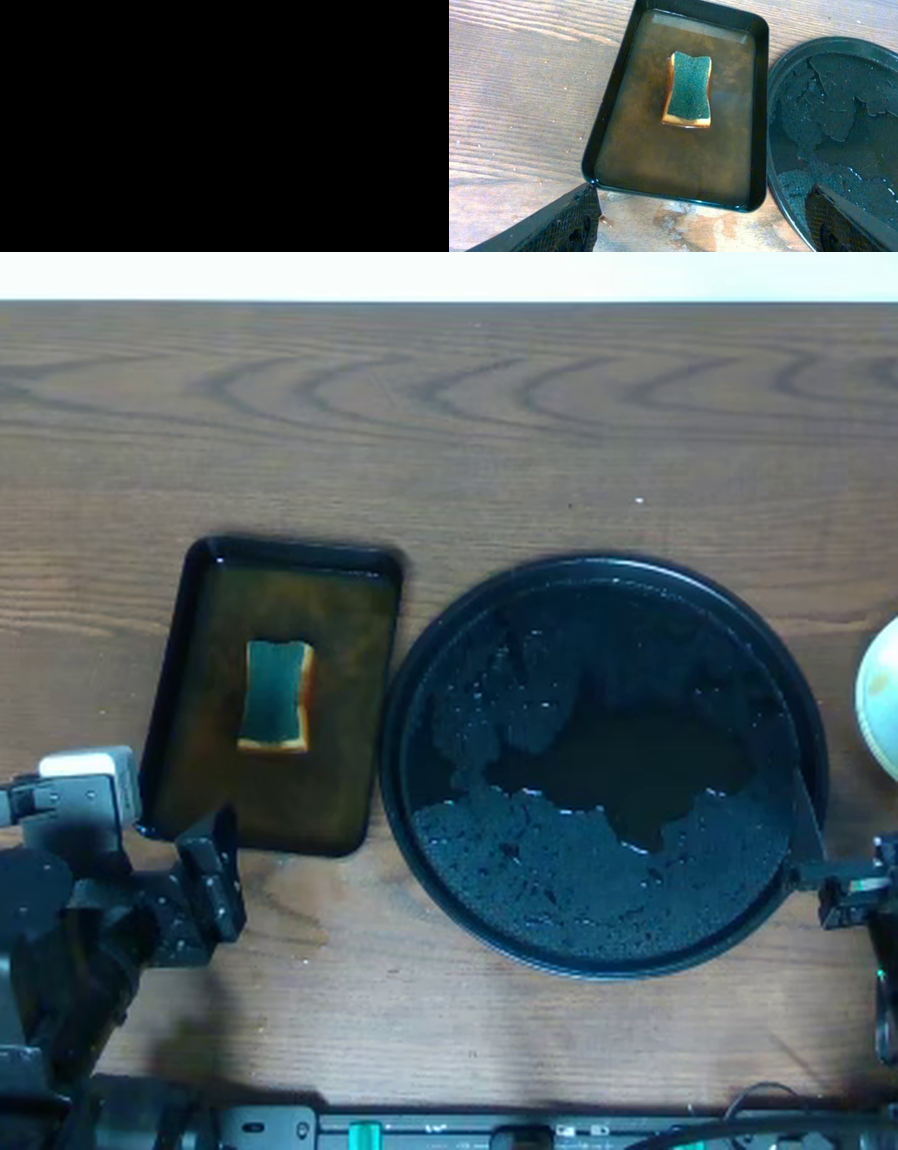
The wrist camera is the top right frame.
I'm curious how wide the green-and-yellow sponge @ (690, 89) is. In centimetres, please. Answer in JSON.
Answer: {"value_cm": 4.9}
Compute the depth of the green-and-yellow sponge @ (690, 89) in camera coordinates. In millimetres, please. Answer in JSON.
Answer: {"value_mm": 325}
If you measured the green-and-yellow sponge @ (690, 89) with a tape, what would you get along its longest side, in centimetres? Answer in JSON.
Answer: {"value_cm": 9.2}
